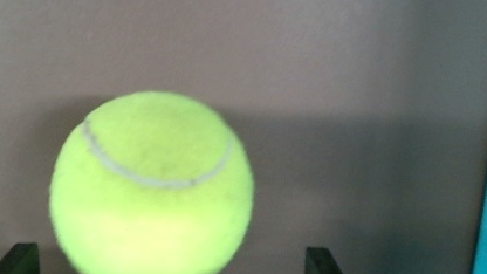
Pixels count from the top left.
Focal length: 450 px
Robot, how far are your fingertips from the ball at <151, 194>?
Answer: 41 mm
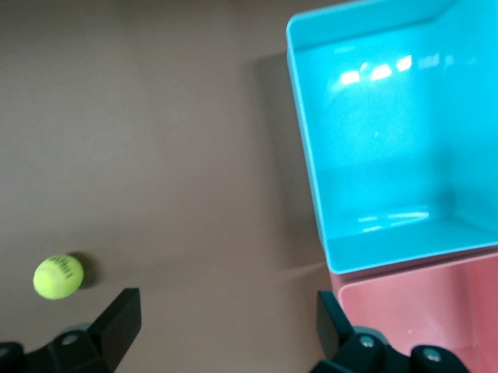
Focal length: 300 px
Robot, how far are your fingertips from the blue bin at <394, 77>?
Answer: 428 mm
